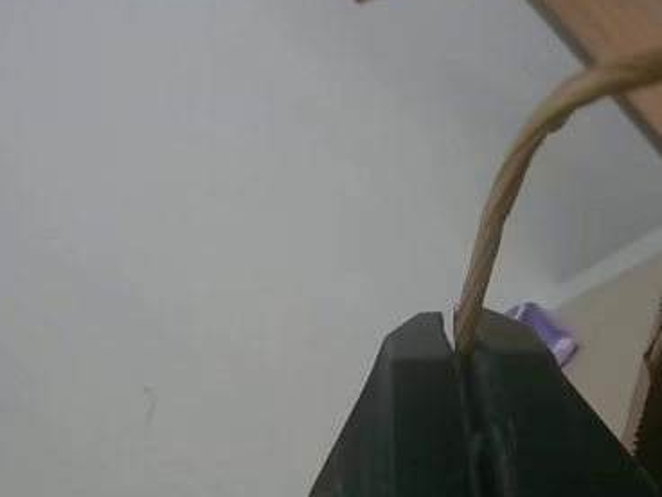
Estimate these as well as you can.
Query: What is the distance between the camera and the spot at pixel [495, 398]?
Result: Around 69 millimeters.
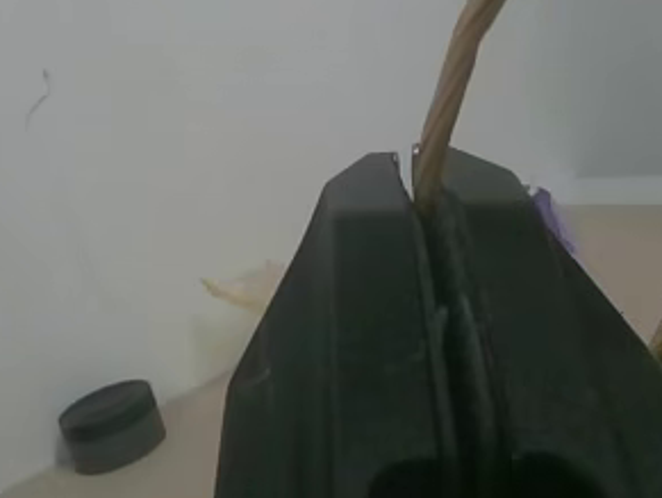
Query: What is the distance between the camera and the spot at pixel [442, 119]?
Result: Around 86 millimeters.
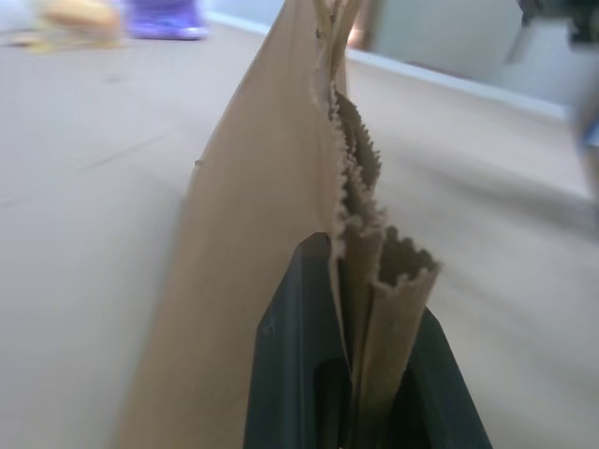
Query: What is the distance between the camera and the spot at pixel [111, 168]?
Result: Around 281 millimeters.
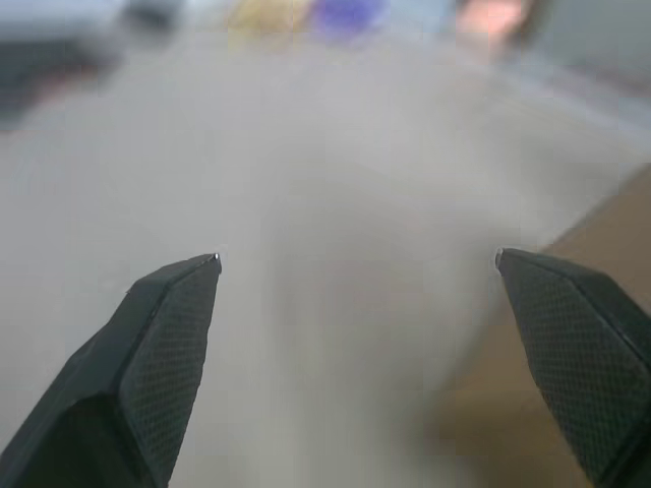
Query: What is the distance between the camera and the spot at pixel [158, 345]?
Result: Around 66 millimeters.
